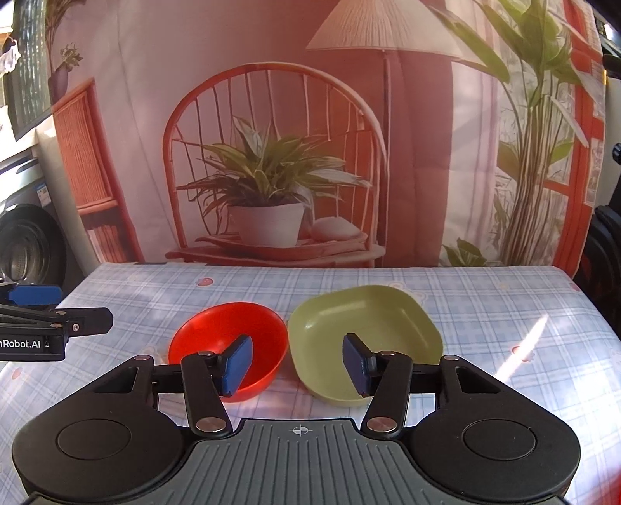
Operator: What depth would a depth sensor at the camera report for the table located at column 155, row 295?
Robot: about 43.2 centimetres
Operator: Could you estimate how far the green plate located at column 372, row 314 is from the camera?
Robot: about 32.9 centimetres
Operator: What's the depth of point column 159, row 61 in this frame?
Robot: about 37.7 centimetres
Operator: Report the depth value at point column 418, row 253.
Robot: about 54.2 centimetres
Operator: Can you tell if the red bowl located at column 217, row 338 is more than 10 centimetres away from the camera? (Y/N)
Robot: Y
